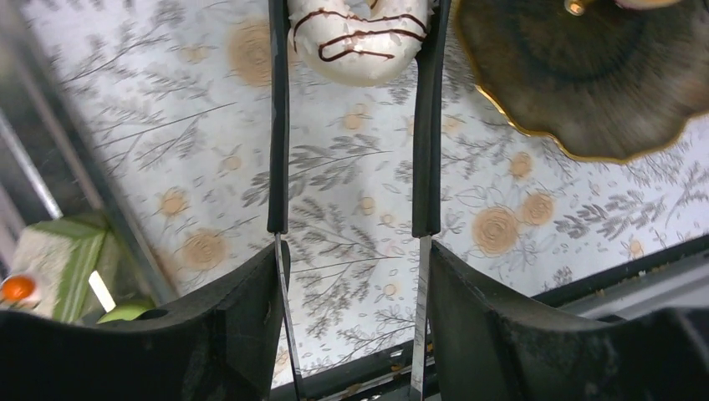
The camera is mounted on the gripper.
Query: For this image, determine the depth of the spot at (2, 278).
Options: 229 mm | 1361 mm | 751 mm | 415 mm
Result: 229 mm
Query: How far from the camera would you say the spot at (568, 88) is?
Options: 140 mm | 279 mm | 70 mm
Result: 279 mm
Query: In three-dimensional space, how far apart are the spot at (250, 32) and the spot at (482, 290)?
Options: 232 mm | 154 mm | 103 mm
Result: 232 mm
Query: Could you figure out which of the spot at (482, 290) and the spot at (250, 32) is farther away?
Options: the spot at (482, 290) | the spot at (250, 32)
Result: the spot at (250, 32)
Query: Estimate the camera's range to the spot at (113, 40).
Options: 230 mm | 330 mm | 473 mm
Result: 230 mm
Query: Depth of the spot at (230, 98) from the viewer?
Options: 246 mm | 447 mm | 135 mm
Result: 246 mm
